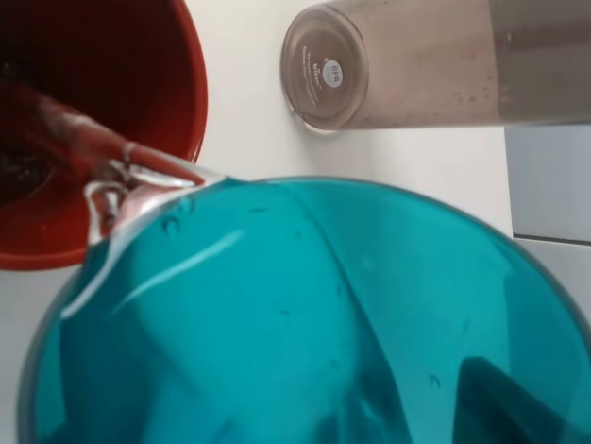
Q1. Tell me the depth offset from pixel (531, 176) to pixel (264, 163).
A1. about -0.295 m

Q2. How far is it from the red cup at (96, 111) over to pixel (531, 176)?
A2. about 0.478 m

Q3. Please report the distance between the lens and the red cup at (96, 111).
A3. about 0.200 m

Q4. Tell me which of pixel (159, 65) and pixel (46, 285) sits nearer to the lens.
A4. pixel (159, 65)

